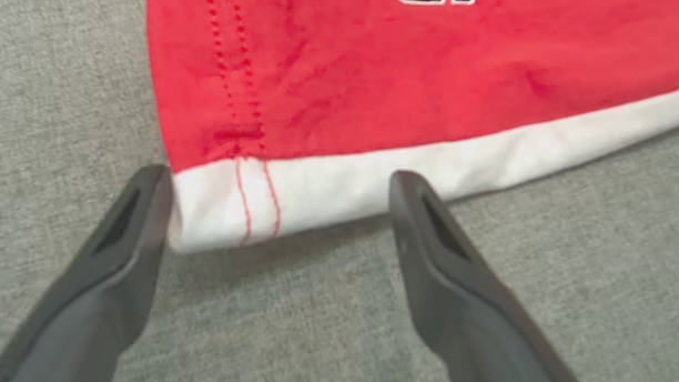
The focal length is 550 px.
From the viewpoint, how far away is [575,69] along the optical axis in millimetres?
143

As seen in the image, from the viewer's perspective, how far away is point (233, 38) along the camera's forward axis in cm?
9.9

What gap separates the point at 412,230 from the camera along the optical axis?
92 mm

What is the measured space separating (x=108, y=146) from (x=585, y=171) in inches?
4.55

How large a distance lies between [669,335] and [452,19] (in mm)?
91

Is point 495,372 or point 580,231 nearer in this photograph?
point 495,372

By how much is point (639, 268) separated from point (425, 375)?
0.061 m

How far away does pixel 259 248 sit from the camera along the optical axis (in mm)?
116

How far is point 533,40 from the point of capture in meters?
0.147

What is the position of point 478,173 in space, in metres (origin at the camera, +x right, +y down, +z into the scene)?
(0.031, -0.004, 0.130)

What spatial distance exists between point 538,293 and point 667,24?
0.087 metres

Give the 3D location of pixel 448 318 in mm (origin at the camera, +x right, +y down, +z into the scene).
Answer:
(15, 18, 82)

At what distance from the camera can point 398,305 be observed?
12.1 cm

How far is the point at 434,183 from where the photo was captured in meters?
0.125

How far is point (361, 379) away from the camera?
11.4 cm

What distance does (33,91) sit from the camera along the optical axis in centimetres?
11.6

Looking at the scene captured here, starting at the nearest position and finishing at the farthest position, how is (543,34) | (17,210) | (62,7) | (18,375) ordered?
(18,375) < (17,210) < (62,7) < (543,34)

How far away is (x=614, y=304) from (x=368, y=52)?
0.266 feet

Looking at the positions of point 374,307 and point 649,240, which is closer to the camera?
point 374,307

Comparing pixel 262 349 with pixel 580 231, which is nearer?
pixel 262 349

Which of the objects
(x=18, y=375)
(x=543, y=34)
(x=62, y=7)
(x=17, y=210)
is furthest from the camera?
(x=543, y=34)

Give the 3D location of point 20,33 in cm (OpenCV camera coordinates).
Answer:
(-7.8, -3.9, 12.1)
